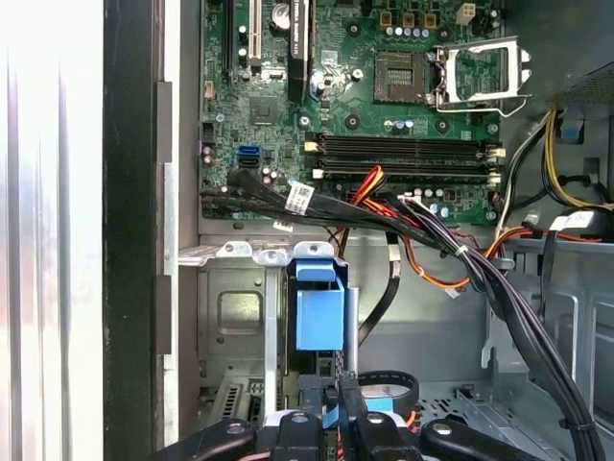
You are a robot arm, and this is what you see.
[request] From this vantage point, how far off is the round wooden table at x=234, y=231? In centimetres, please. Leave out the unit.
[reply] no round wooden table in view
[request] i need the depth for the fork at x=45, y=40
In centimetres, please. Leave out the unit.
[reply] not in frame
[request] Looking at this photo, what's the depth of the spot at x=342, y=217? In centimetres, please. Leave out the unit.
[reply] 24
[request] Find the green motherboard and give the pixel.
[reply] x=365, y=95
